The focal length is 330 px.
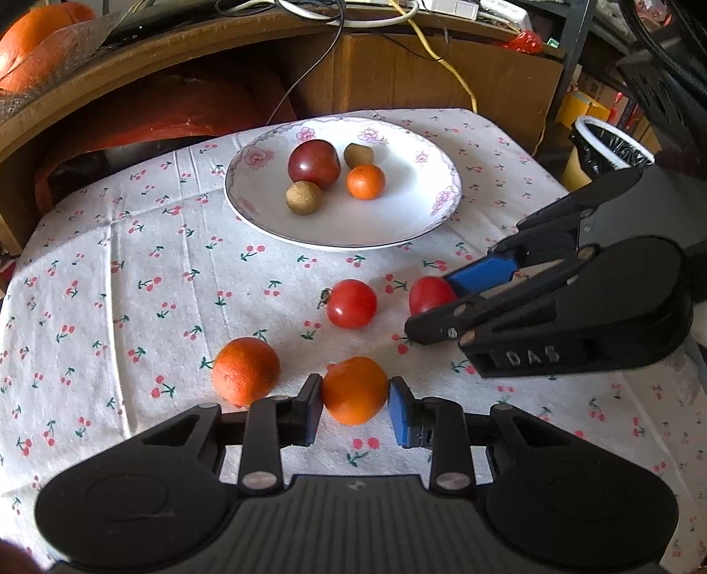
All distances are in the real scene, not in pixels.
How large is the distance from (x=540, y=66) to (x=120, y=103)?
0.62 meters

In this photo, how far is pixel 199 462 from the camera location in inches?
2.40

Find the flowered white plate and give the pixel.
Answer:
(424, 221)

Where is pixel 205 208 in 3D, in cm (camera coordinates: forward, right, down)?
(24.6, -12.5, -8.2)

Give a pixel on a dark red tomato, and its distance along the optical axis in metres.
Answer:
[314,164], 0.232 metres

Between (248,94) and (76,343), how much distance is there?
0.39 metres

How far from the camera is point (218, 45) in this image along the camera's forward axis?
202mm

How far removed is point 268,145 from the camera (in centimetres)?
26.5

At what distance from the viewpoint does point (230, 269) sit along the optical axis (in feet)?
0.70

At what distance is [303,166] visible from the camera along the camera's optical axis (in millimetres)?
232

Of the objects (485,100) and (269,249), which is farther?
(485,100)

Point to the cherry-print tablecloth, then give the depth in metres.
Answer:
(133, 274), 0.203 metres

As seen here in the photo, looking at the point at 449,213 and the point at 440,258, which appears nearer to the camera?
the point at 449,213

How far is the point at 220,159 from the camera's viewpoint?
0.28m

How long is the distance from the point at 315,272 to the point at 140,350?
12.7 centimetres

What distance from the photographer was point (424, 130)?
1.094 ft

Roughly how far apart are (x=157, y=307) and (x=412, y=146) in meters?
0.25

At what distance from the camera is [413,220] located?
0.788ft

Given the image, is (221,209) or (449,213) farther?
(221,209)

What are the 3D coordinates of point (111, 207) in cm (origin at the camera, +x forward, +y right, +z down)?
(24.2, -23.5, -9.5)
